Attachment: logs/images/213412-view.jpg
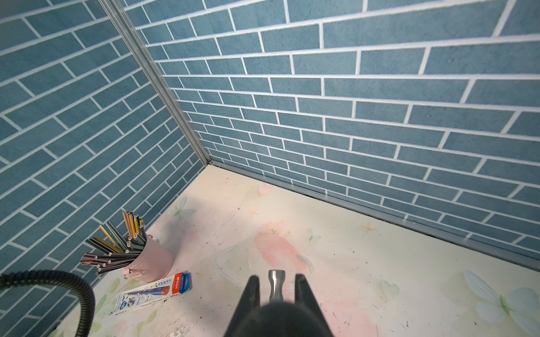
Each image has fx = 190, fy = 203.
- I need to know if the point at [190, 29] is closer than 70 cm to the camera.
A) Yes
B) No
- A
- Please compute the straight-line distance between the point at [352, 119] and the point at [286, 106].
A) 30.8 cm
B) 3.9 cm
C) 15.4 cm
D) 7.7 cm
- C
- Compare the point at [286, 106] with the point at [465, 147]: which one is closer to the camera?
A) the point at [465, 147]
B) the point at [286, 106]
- A
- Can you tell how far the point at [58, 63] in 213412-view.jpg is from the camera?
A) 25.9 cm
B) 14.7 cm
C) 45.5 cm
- C
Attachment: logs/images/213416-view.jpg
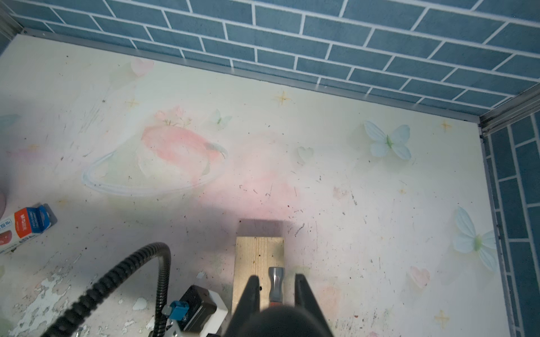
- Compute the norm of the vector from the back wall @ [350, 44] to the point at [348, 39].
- 1.1 cm
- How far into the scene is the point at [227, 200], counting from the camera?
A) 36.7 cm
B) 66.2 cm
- A
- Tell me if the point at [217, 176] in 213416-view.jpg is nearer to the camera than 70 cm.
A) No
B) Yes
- B
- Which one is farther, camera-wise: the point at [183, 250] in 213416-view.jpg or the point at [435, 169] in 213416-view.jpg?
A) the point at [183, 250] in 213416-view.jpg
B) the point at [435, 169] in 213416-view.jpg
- B
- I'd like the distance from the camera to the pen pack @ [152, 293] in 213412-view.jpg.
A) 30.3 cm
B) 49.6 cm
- B
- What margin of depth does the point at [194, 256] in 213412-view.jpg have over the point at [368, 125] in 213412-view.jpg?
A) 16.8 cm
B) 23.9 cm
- A
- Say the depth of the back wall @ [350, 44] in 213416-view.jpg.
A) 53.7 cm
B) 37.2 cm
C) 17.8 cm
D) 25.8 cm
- B
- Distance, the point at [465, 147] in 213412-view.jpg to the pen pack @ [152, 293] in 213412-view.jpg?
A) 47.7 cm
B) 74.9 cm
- B
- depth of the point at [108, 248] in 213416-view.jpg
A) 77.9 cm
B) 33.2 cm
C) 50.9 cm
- B
